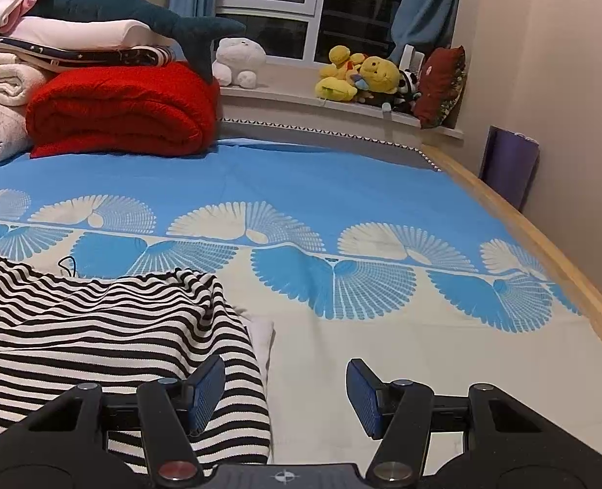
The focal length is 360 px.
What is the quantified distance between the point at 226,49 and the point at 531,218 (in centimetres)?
137.7

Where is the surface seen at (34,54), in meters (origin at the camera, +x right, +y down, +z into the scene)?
(-0.812, -0.621, 0.793)

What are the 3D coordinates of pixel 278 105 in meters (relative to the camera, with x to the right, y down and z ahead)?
(-0.085, -0.555, 1.379)

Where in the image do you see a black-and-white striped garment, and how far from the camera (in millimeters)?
(61, 343), 280 millimeters

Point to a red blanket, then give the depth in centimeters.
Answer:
[123,108], 83.7 centimeters

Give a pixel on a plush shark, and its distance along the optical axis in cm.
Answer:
(132, 12), 89.8 cm

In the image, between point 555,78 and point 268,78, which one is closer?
point 555,78

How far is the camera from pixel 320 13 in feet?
6.299

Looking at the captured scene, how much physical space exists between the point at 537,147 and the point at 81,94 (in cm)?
152.7

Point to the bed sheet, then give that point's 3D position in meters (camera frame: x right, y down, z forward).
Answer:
(290, 187), at (-0.023, -0.132, 0.844)

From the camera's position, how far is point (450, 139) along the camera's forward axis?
144.5 cm

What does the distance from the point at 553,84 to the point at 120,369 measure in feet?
5.096

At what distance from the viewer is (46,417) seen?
0.205 ft

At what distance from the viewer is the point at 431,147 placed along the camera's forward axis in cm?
141.4

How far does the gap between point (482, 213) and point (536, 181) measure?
53.7 cm

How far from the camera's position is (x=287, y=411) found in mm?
320

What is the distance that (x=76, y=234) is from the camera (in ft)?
1.796

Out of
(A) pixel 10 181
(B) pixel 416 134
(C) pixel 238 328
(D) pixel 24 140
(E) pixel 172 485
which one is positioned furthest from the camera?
(B) pixel 416 134

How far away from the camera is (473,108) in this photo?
134.0 centimetres

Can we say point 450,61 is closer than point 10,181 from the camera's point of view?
No

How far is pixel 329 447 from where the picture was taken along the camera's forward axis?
28.9 centimetres
